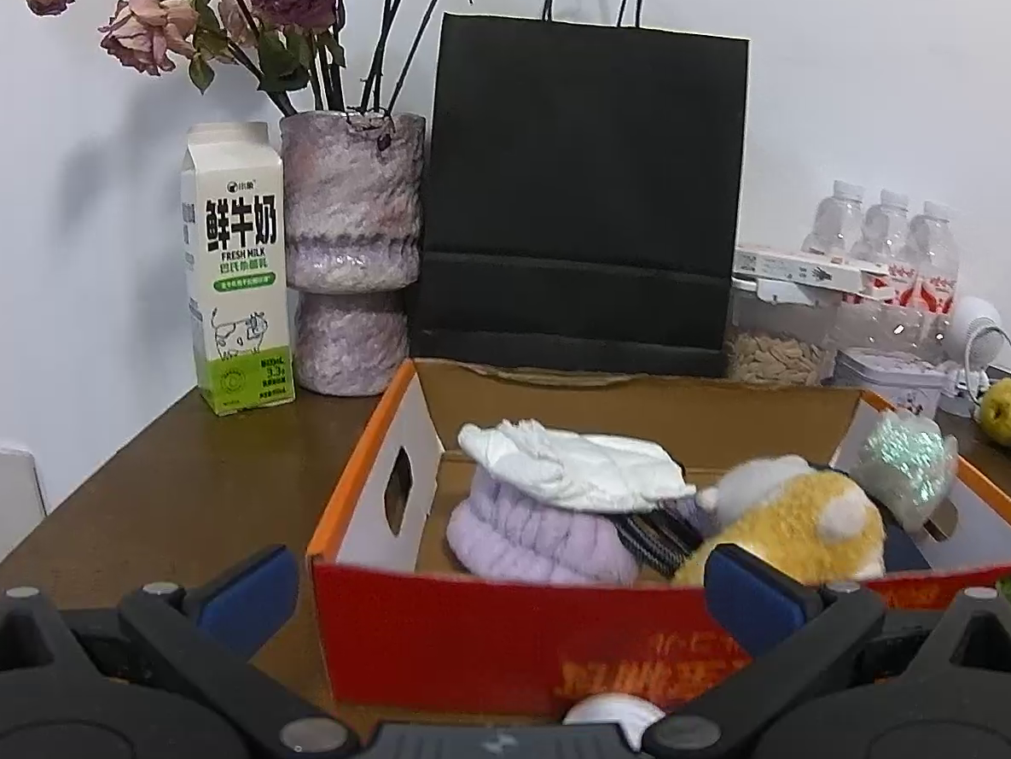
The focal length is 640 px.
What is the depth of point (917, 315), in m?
0.56
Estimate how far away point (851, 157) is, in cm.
56.0
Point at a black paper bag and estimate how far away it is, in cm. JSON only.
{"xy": [583, 191], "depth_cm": 48.1}
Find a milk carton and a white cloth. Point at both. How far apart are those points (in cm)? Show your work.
Milk carton: at (239, 268), depth: about 45.6 cm
White cloth: at (574, 469), depth: about 28.3 cm
Offset in the image plane: about 26.7 cm
Depth offset = 45.6 - 28.3 = 17.3 cm
Straight-line distance = sqrt(offset in the image plane^2 + depth offset^2) = sqrt(26.7^2 + 17.3^2) = 31.8 cm
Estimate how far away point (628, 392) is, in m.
0.41
